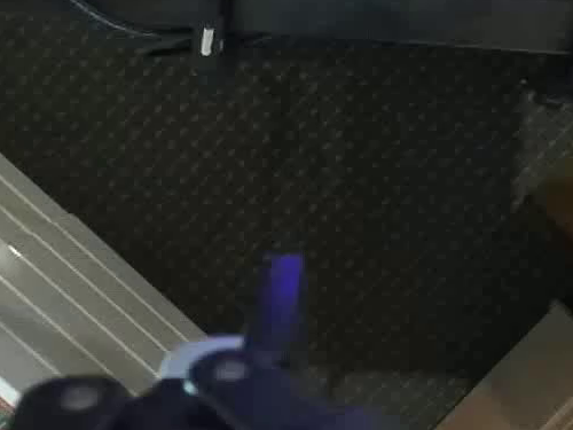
the spot at pixel (x=254, y=86) depth value: 132cm
distance camera to the spot at pixel (x=450, y=369): 135cm
the spot at pixel (x=316, y=317) camera range: 136cm
range to the spot at pixel (x=492, y=182): 131cm
camera range to the spot at pixel (x=142, y=186): 135cm
viewer distance to the spot at pixel (x=7, y=262): 92cm
